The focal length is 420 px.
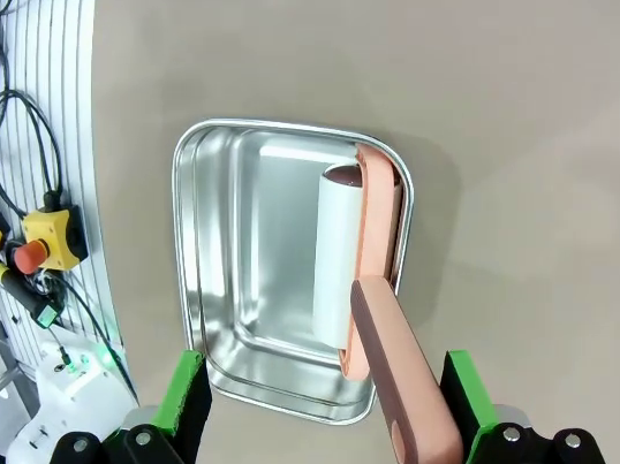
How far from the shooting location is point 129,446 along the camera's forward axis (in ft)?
0.30

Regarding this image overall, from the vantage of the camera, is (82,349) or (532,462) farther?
(82,349)

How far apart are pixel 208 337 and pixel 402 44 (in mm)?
225

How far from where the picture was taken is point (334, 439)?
1.098ft

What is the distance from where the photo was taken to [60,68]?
1.492 feet

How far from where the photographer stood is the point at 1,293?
26.79 inches

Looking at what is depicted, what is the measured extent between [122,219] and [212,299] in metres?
0.11

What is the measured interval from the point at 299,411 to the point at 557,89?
25.4 cm

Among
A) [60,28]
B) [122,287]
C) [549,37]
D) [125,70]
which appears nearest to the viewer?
[549,37]

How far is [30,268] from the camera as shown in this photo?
0.46 meters

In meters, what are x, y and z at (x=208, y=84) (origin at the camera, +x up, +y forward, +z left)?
(0.096, 0.256, 0.067)

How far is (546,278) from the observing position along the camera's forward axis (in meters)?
0.23

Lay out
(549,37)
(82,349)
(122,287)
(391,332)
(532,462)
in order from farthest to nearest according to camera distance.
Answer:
(82,349) > (122,287) > (549,37) > (391,332) > (532,462)

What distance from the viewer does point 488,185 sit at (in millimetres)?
227

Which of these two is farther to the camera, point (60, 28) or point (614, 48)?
point (60, 28)

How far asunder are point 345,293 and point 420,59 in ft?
0.45

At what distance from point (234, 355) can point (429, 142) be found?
0.20 meters

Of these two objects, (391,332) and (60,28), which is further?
(60,28)

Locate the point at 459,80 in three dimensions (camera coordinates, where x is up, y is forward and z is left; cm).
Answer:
(8.6, 21.2, -8.2)

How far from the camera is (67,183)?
51.6cm

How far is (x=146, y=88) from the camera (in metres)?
0.27

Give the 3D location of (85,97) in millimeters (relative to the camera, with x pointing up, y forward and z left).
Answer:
(172, 459, 284)

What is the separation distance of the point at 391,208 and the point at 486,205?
0.248 feet
